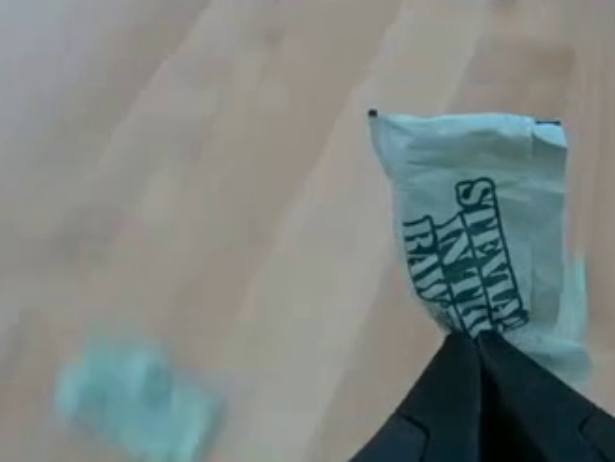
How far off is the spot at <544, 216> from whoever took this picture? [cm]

10.2 cm

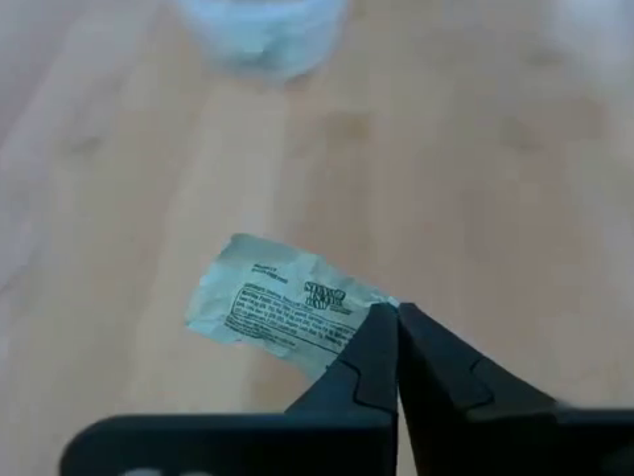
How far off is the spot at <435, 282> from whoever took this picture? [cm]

18.3 cm

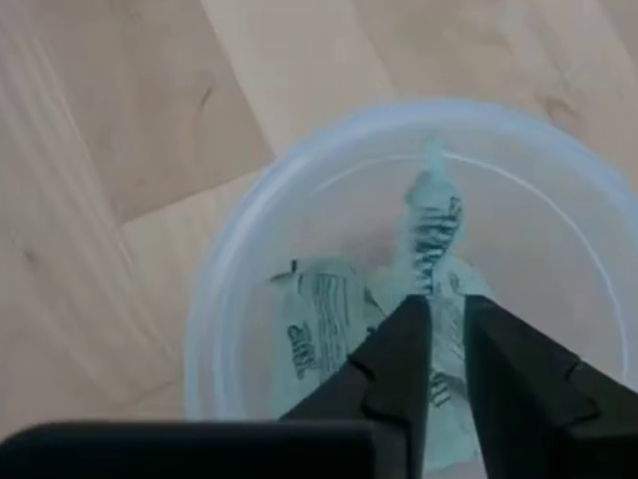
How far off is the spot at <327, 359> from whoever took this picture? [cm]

11.4 cm

